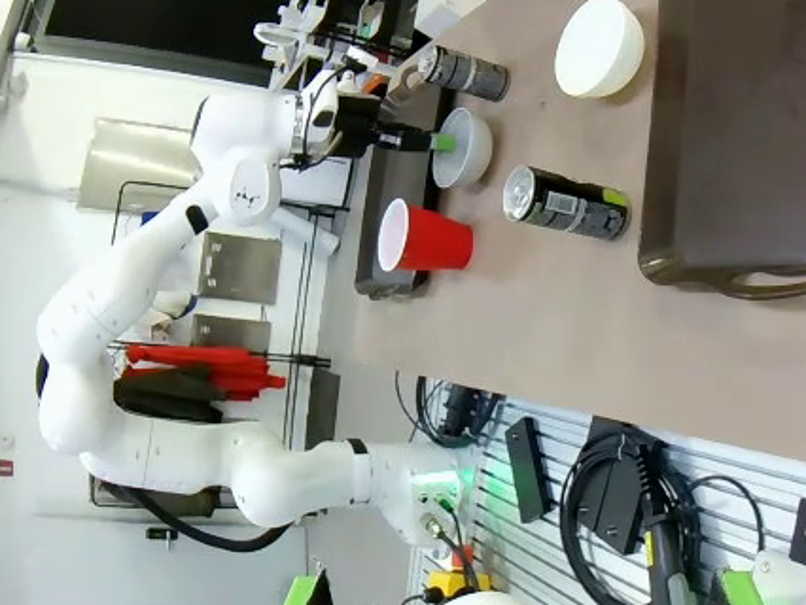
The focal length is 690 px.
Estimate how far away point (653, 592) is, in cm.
72.0
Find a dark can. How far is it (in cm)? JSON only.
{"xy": [538, 197], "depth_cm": 58.7}
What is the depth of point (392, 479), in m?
1.135
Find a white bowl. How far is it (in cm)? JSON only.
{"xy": [602, 46], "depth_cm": 61.4}
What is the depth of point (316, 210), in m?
4.392
